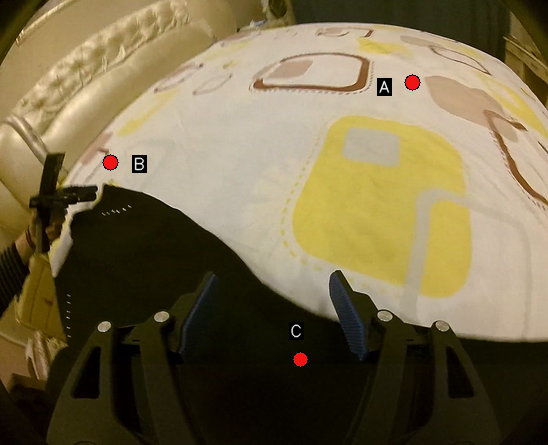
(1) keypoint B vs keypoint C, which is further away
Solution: Keypoint B
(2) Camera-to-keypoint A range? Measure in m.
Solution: 0.279 m
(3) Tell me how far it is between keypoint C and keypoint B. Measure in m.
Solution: 0.687 m
